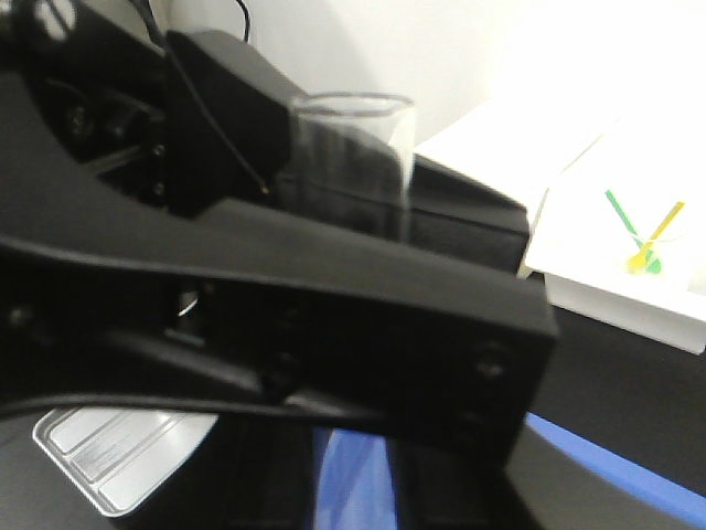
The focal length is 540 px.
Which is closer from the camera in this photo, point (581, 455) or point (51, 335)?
point (51, 335)

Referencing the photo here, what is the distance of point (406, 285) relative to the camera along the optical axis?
65 millimetres

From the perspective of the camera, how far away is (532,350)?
0.207 feet

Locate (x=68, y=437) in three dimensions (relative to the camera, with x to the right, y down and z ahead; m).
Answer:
(-0.239, 0.160, 0.464)

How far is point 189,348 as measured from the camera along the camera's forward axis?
0.069 metres

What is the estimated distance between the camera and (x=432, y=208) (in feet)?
0.366

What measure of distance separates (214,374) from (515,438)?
39 mm

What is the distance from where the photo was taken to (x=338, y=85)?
34.21 inches

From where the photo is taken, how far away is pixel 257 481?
0.258ft

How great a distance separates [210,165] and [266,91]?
0.085 ft

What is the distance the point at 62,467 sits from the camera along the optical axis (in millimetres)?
437

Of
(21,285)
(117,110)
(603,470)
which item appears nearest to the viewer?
(21,285)

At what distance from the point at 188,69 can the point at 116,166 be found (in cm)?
2.9

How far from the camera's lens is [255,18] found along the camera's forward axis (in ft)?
3.022

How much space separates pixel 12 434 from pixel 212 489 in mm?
507

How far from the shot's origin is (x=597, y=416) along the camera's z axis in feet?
1.405

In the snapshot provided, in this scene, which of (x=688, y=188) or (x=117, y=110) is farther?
(x=688, y=188)

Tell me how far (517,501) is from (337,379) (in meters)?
0.027

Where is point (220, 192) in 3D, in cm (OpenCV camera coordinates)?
(-3.3, -1.4, 13.6)

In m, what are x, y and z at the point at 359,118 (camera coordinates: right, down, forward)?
(0.001, -0.022, 0.095)

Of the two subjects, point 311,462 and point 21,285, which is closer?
point 21,285

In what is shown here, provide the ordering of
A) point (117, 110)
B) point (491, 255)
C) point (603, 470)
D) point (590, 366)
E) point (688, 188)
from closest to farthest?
1. point (491, 255)
2. point (117, 110)
3. point (603, 470)
4. point (590, 366)
5. point (688, 188)
